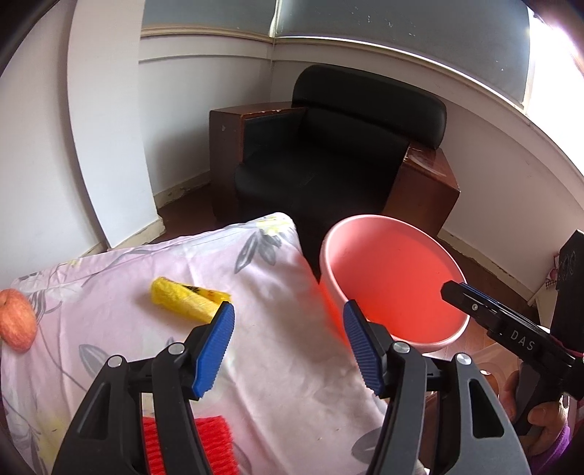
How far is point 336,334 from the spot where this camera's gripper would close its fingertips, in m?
0.11

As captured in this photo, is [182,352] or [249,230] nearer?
[182,352]

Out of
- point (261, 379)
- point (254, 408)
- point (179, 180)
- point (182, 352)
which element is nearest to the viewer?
point (182, 352)

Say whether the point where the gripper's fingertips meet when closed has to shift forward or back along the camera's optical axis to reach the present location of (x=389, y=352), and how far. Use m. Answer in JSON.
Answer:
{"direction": "back", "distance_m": 0.058}

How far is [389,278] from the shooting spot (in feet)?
1.25

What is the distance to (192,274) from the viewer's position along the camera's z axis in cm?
25.5

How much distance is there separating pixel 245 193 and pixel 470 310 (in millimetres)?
777

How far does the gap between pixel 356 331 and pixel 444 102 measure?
1283 mm

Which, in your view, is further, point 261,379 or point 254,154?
point 254,154

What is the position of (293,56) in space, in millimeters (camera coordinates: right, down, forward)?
(22, -1209, 1042)

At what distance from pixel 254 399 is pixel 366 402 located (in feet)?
0.34

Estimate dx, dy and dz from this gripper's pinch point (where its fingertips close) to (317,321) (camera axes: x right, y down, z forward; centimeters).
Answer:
(2.9, 4.1, 9.2)

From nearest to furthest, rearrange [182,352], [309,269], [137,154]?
[182,352] < [309,269] < [137,154]

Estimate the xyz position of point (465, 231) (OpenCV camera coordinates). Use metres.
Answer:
(1.092, -0.103, 1.085)

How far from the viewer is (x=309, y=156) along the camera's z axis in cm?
92.5

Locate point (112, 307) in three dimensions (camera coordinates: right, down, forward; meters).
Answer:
(-0.211, 0.071, 0.199)

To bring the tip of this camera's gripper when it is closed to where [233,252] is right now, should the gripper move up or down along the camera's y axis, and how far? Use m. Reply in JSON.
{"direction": "up", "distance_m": 0.029}

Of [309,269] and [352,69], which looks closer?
[309,269]

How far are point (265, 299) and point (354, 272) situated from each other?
0.669 feet

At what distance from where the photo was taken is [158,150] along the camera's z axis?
0.95 m

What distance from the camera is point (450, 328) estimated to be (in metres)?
0.22

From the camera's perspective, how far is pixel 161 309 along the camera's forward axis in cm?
21.5

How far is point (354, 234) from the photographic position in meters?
0.33

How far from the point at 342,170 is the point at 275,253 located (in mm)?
712

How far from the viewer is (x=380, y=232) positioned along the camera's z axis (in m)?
0.34

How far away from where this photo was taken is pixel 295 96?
1011 mm

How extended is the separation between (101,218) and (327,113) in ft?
3.71
